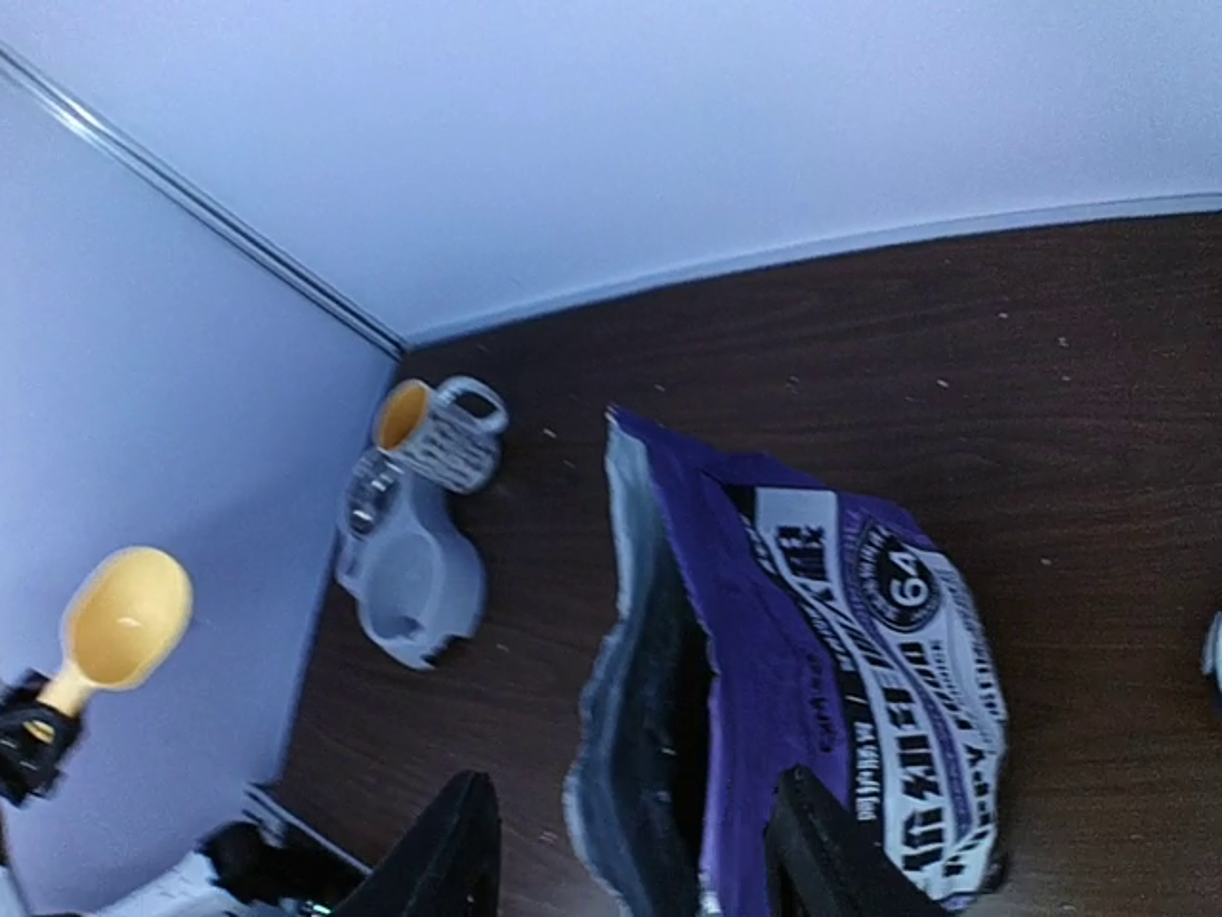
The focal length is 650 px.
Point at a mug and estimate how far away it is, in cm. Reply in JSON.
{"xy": [430, 438], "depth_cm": 66.1}
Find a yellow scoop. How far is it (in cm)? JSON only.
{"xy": [128, 612], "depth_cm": 30.0}
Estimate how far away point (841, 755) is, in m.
0.19
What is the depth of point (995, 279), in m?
0.50
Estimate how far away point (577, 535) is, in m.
0.63
